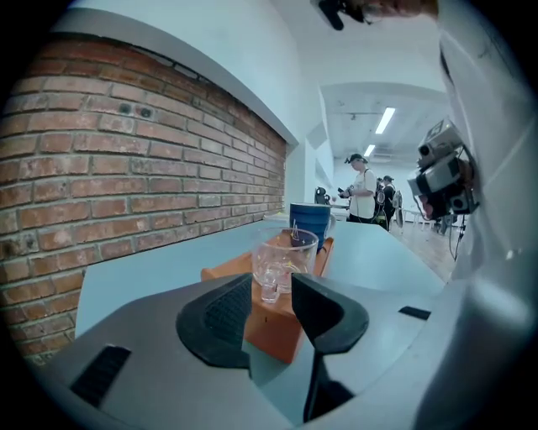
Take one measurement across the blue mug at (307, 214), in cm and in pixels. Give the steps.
Real size ≈ 7.8 cm
Edges: (294, 203), (328, 232)
Size in the image = √((328 − 294)² + (232 − 203)²) = 45 px
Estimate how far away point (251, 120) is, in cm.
65.9
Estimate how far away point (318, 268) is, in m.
0.17
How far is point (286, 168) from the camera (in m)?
1.12
